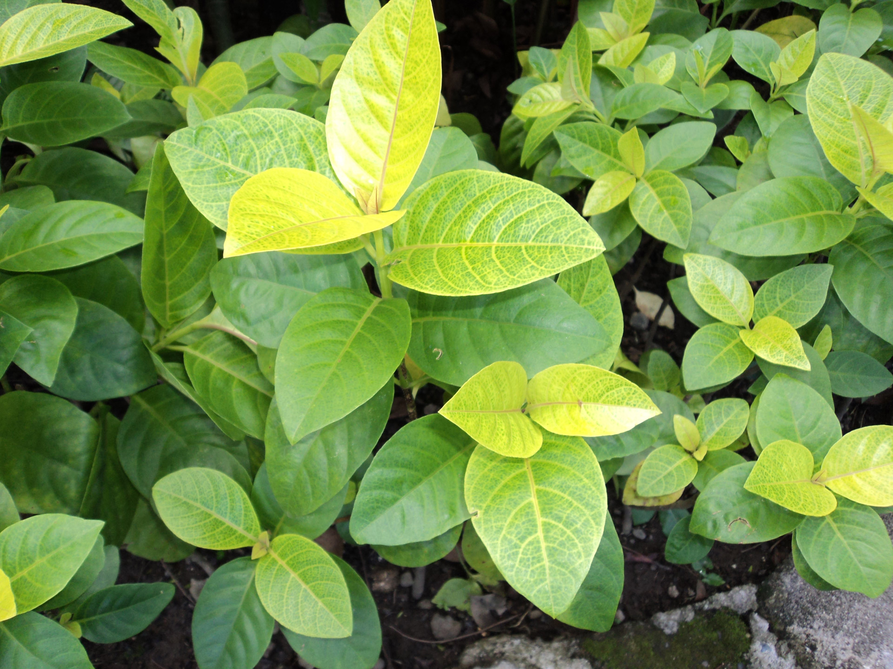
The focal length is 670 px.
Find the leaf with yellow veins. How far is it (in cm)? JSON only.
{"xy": [295, 214], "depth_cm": 33.0}
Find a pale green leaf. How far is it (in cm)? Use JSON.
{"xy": [540, 517], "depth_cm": 38.6}
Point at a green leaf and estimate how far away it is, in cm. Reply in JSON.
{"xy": [485, 235], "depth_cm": 35.7}
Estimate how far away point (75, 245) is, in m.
0.436
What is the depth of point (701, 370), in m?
0.504
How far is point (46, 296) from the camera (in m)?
0.441
